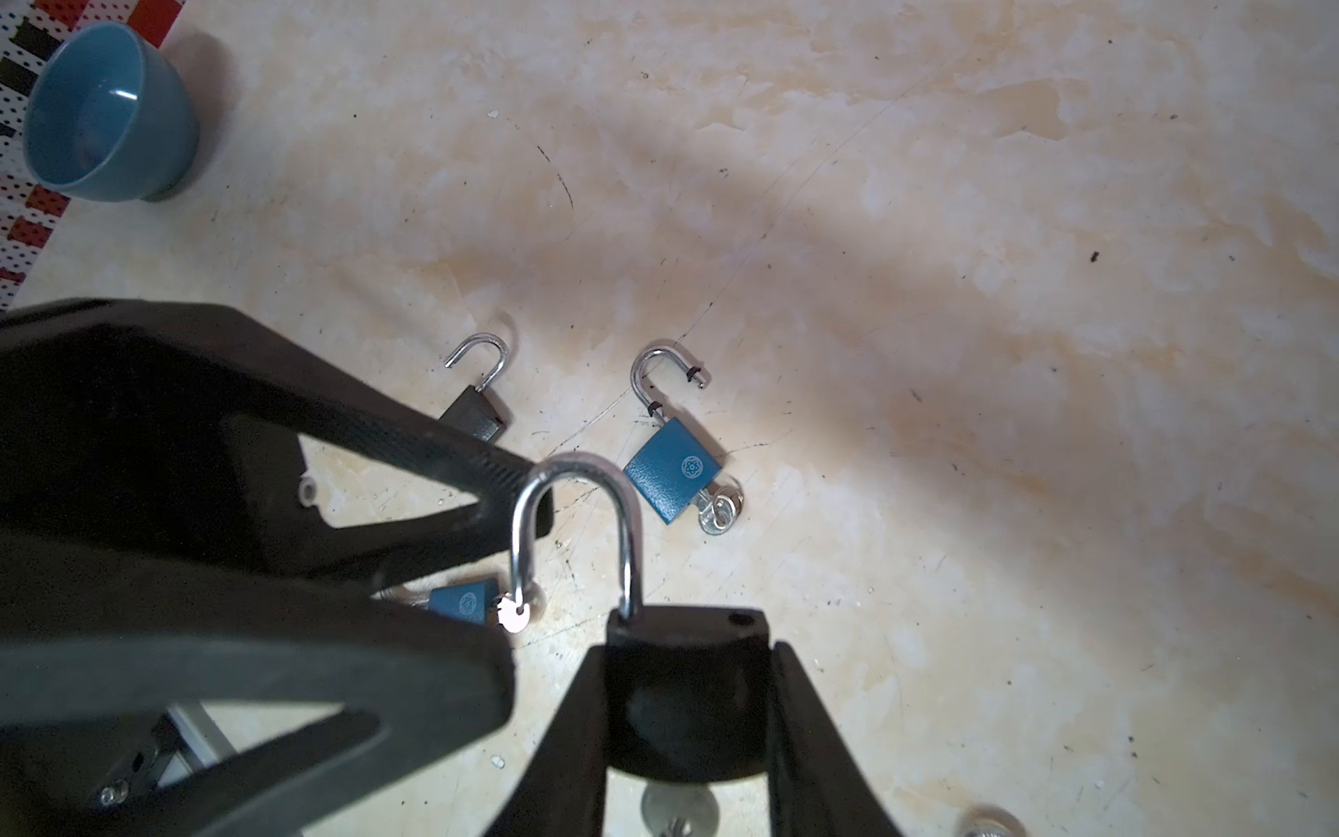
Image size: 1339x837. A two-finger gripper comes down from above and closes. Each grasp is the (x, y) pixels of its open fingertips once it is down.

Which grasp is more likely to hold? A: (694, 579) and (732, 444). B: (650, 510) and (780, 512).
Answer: A

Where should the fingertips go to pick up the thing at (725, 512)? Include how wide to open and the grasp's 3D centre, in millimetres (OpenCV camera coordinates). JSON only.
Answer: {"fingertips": [[707, 561], [735, 467]], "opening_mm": 45, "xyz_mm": [21, 48, 230]}

